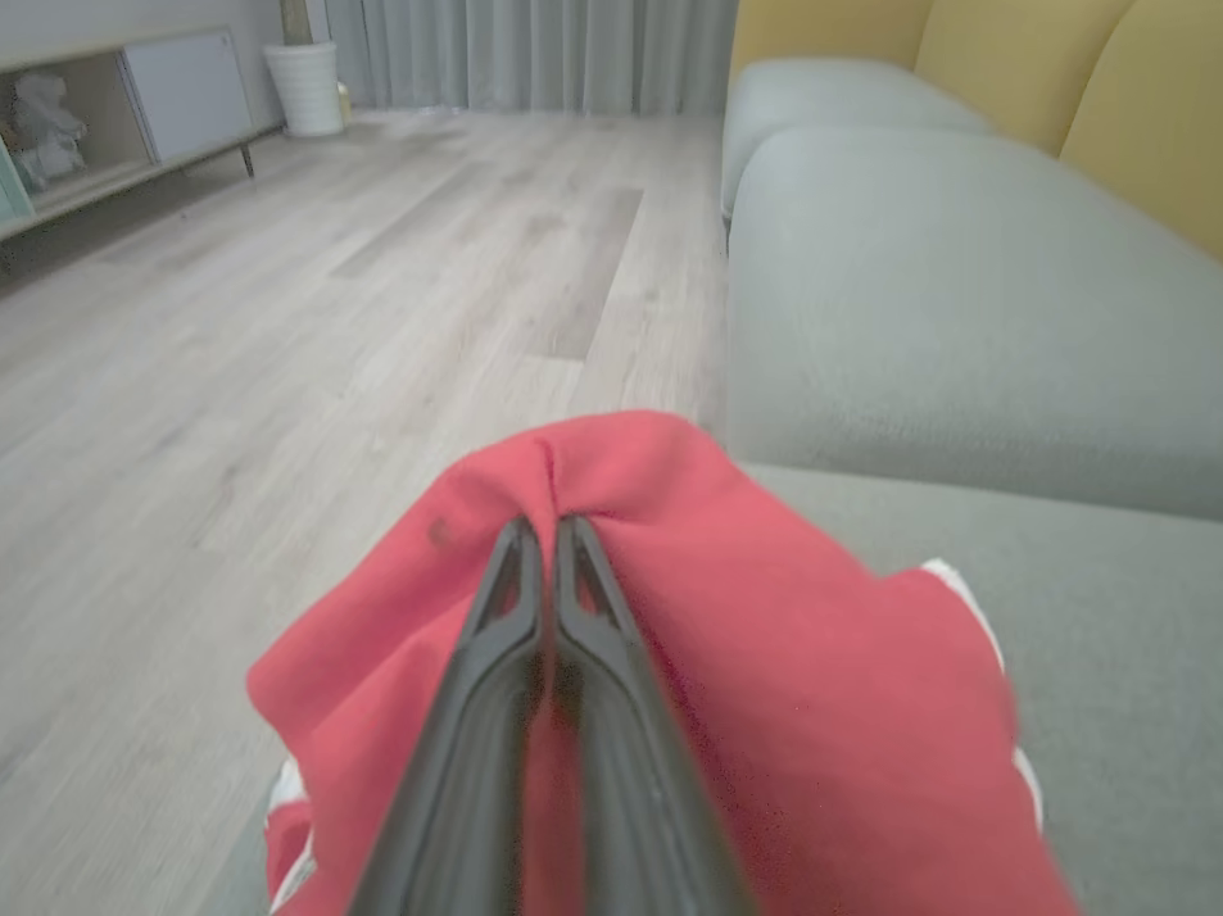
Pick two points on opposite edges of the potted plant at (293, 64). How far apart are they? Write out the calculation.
Real size ≈ 29.2 cm
Edges: (269, 67), (335, 60)
Size in the image = √((335 - 269)² + (67 - 60)²) = 66 px
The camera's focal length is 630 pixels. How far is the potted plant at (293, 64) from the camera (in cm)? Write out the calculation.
Depth = focal length × real size / size in the image = 630 × 29.2 / 66 = 278.7 cm
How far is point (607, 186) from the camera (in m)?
2.192
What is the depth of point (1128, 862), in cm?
20.6
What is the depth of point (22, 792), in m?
0.608
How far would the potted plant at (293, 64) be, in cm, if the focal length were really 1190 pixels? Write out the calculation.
Depth = focal length × real size / size in the image = 1190 × 29.2 / 66 = 526.5 cm
